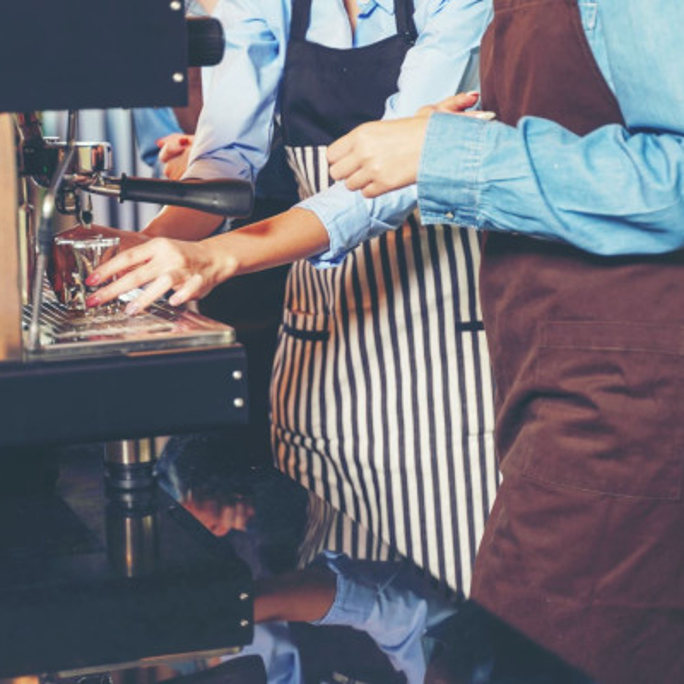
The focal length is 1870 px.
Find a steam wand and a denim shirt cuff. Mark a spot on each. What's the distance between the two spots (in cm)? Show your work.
Steam wand: pixel (48, 231), depth ≈ 157.4 cm
Denim shirt cuff: pixel (452, 170), depth ≈ 170.0 cm
Offset across the image ≈ 35.7 cm
Depth offset = 170.0 − 157.4 = 12.6 cm
Distance = √(offset across the image² + depth offset²) = √(35.7² + 12.6²) = 37.9 cm
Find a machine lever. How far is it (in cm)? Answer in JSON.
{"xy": [182, 194], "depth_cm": 168.4}
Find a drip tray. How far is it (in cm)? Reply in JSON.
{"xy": [120, 330], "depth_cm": 162.4}
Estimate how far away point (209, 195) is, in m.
1.690
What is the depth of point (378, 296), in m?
2.280
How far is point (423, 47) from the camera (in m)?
2.166
